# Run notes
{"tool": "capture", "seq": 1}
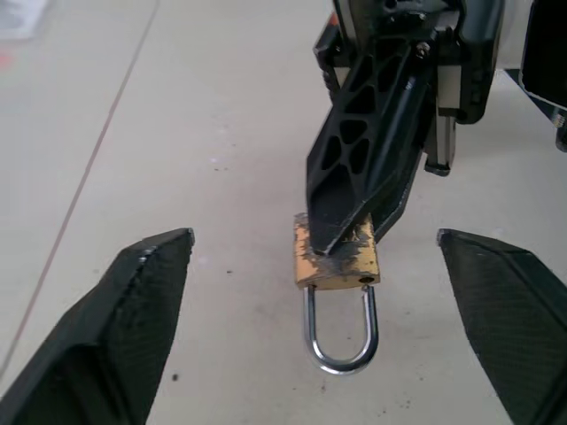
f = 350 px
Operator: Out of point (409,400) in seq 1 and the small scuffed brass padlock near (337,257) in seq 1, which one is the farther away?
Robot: point (409,400) in seq 1
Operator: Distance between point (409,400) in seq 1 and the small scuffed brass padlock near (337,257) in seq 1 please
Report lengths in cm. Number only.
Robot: 10.4
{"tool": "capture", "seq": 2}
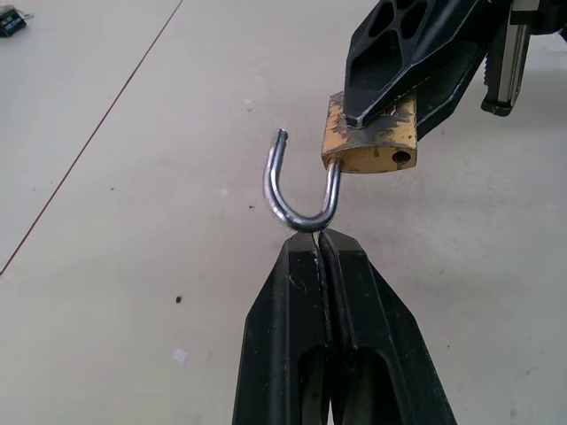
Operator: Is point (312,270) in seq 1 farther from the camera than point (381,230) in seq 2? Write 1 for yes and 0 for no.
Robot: 0
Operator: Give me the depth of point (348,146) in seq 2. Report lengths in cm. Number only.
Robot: 9.3
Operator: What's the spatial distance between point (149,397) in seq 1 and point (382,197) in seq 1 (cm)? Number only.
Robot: 7.7
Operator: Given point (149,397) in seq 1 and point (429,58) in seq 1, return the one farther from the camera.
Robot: point (429,58) in seq 1
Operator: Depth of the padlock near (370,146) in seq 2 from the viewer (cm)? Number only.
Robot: 9.0
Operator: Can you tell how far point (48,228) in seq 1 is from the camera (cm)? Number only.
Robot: 23.4
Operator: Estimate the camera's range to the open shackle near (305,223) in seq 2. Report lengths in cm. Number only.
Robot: 9.1
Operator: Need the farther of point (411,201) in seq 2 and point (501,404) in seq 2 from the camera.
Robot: point (411,201) in seq 2
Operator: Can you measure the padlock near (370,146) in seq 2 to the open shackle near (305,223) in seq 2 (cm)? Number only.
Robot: 2.6
